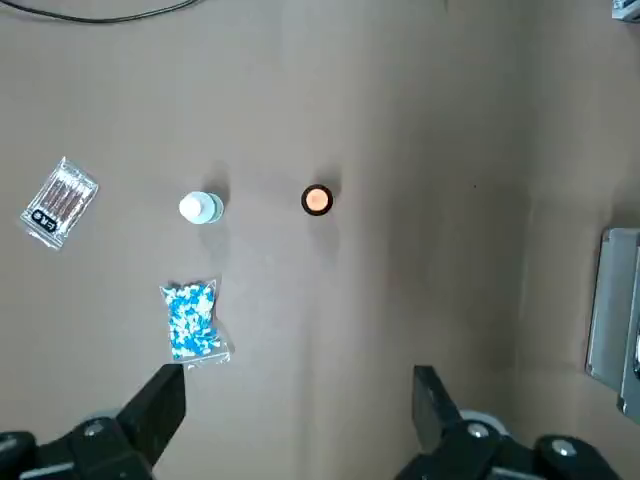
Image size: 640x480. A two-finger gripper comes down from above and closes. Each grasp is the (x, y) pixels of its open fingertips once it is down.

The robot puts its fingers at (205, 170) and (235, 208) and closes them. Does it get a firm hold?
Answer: No

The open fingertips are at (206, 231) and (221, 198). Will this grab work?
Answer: No

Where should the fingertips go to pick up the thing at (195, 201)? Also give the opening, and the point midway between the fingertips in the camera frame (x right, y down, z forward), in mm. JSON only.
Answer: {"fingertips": [[199, 229], [200, 186]], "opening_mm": 61, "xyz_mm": [-169, -52, 539]}

